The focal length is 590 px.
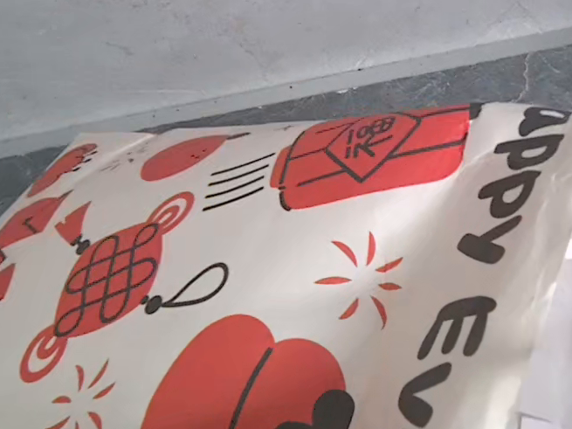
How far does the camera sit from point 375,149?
0.568ft

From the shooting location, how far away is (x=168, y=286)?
180mm

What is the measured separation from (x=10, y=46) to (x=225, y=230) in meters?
0.308

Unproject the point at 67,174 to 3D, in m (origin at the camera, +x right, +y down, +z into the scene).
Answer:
(-0.084, -0.014, 0.263)

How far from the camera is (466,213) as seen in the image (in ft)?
0.446

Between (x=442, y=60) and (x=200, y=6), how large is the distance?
187mm

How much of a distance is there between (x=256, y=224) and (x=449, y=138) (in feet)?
0.199

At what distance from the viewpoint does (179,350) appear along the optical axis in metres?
0.162

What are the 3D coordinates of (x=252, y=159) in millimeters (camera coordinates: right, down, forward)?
(-9, -17, 205)

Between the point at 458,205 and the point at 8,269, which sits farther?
the point at 8,269

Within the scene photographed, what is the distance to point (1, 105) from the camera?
0.459 metres

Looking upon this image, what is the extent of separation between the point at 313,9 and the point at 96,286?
0.309m

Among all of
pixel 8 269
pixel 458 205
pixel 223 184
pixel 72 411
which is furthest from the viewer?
pixel 8 269

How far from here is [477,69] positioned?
18.27 inches

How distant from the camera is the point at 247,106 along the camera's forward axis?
0.457m

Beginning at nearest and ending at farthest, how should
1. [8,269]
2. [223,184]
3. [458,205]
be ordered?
[458,205] < [223,184] < [8,269]

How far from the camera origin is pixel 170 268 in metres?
0.184

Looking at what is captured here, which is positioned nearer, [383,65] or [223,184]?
[223,184]

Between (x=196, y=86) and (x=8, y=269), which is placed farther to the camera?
(x=196, y=86)

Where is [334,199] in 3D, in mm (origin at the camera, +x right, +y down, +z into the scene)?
(15, -4, 166)

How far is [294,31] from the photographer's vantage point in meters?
0.462

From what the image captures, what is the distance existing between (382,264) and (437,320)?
0.029m
